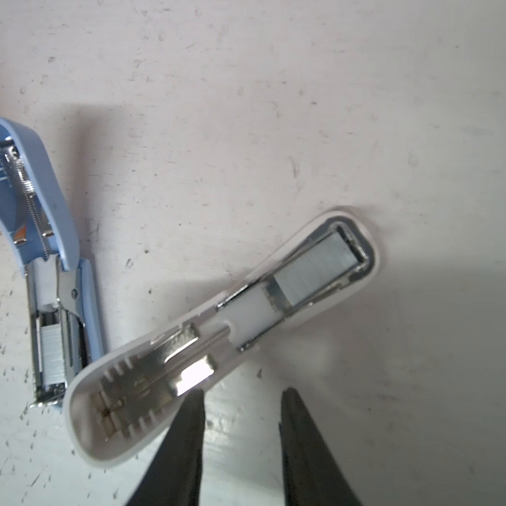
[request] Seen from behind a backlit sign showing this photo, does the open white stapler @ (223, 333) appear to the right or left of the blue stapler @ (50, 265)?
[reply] left
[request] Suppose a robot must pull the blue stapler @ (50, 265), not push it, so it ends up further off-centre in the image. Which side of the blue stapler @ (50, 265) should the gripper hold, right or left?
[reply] left
